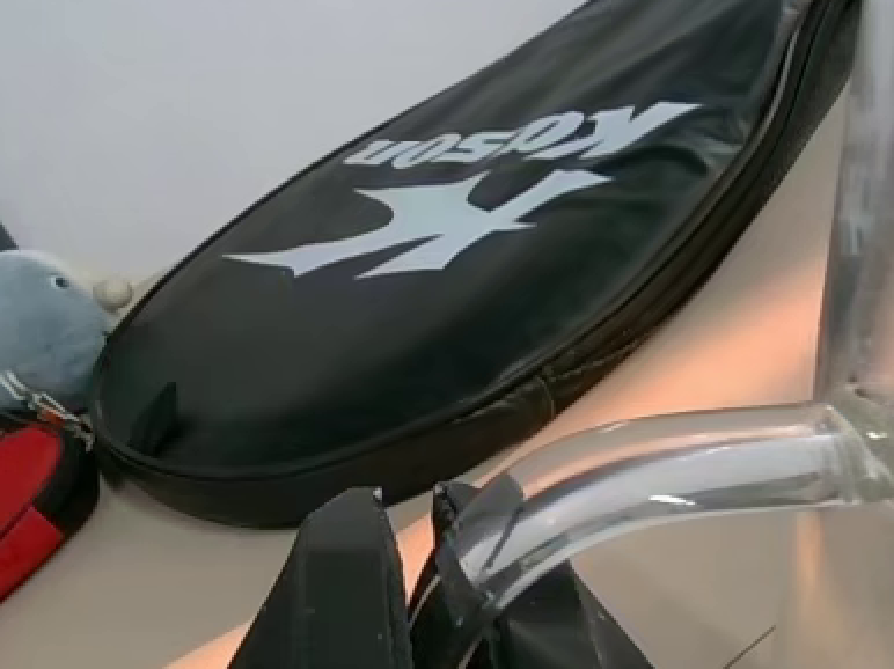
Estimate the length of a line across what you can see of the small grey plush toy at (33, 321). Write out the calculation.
True size ~ 6.6 cm
Edges: (6, 414), (53, 259)
Size in pixels = sqrt((53 - 6)**2 + (414 - 259)**2) = 162 px
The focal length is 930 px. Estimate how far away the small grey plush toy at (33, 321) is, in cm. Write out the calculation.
Distance = focal length * true size / size in pixels = 930 * 6.6 / 162 = 37.9 cm
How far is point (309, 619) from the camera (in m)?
0.070
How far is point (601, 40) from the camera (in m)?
0.398
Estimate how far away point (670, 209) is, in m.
0.273
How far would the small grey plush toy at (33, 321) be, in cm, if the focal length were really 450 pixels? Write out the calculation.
Distance = focal length * true size / size in pixels = 450 * 6.6 / 162 = 18.3 cm
